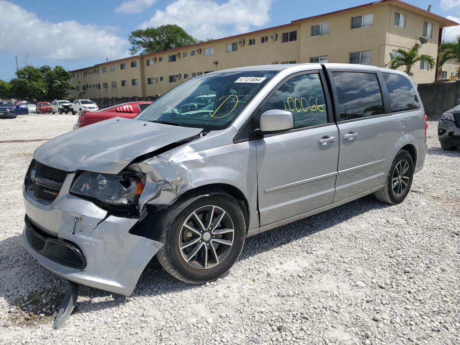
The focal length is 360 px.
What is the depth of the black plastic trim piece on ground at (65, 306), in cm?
258.0
